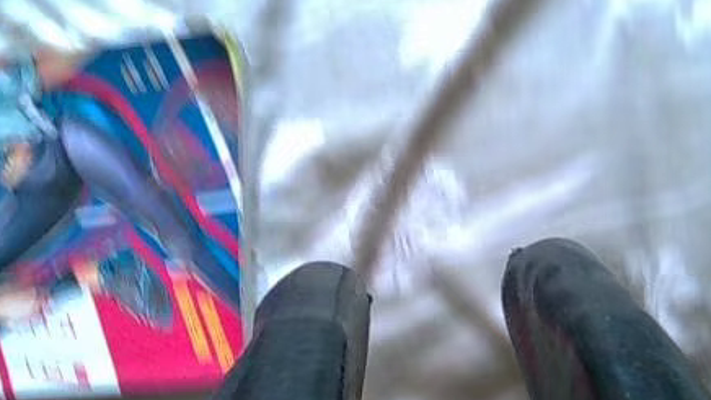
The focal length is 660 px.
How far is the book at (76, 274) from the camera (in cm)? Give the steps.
Real span ≈ 14.8 cm
Edge pixels: (75, 53), (77, 396)
Span in the image = √((77 − 75)² + (396 − 53)²) = 343 px
Depth = focal length × real span / span in the image = 660 × 14.8 / 343 = 28.5 cm
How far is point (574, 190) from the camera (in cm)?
26.3
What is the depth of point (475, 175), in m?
0.268
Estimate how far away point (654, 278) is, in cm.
26.4
